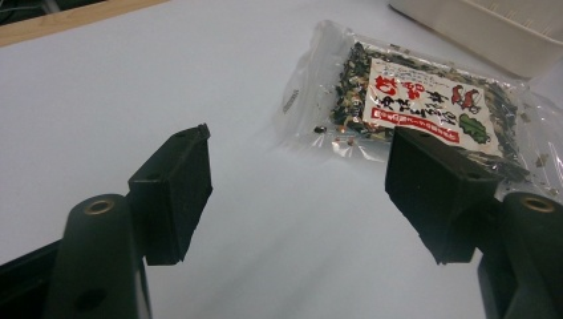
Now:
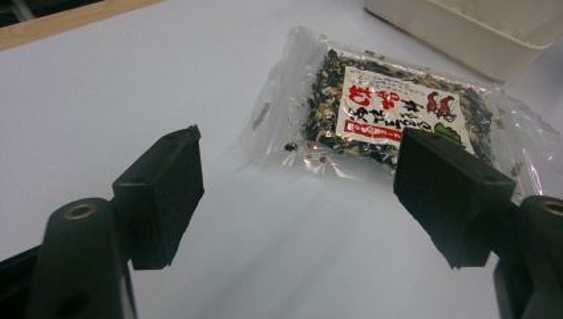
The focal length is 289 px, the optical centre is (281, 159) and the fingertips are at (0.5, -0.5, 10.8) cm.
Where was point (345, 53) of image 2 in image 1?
[371, 46]
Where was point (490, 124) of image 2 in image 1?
[515, 117]
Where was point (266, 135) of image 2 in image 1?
[295, 119]
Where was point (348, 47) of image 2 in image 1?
[374, 40]
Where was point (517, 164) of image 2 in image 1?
[542, 155]
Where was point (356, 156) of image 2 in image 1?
[383, 140]
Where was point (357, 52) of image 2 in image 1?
[383, 45]
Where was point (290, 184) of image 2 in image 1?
[317, 165]
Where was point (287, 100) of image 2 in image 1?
[316, 87]
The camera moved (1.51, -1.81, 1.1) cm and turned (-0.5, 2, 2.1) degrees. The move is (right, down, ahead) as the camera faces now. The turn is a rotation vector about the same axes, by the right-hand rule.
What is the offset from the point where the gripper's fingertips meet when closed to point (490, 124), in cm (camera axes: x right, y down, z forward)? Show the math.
Match in image 1: (515, 117)
Lens distortion: small
With the camera's turn undone = (515, 117) rotated by (0.5, -2, -2.1) degrees = (497, 107)
Shift in y = 107 - 124 = -17 px
Pixels from centre = 107 - 159 = -52 px
Depth = (focal length × move down - pixels from centre × move ahead) / shift = (289 × (-1.81) - (-52) × 1.1) / (-17) = (-523.09 - (-57.2)) / (-17) = -465.89 / (-17) = 27.4 cm
Right of the camera ≈ 20.0 cm
Down from the camera ≈ -3.4 cm
Offset = (right, down, depth) - fingertips = (20.0, -3.4, 27.4) - (0.5, -0.5, 10.8) = (19.5, -2.9, 16.6) cm
Would closing now pinch that exact spot? no
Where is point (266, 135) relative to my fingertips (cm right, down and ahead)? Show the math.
Match in image 1: (295, 119)
Lens distortion: small
With the camera's turn undone = (295, 119) rotated by (0.5, -2, -2.1) degrees = (283, 116)
Shift in y = 116 - 135 = -19 px
Pixels from centre = 116 - 159 = -43 px
Depth = (focal length × move down - pixels from centre × move ahead) / shift = (289 × (-1.81) - (-43) × 1.1) / (-19) = (-523.09 - (-47.3)) / (-19) = -475.79 / (-19) = 25.0 cm
Right of the camera = (x - centre x) × depth / focal length = (266 - 281) × 25.0 / 289 = -1.3 cm
Down from the camera = (y - centre y) × depth / focal length = (135 - 159) × 25.0 / 289 = -2.1 cm
Offset = (right, down, depth) - fingertips = (-1.3, -2.1, 25.0) - (0.5, -0.5, 10.8) = (-1.8, -1.6, 14.2) cm
Would closing now pinch that exact spot? no
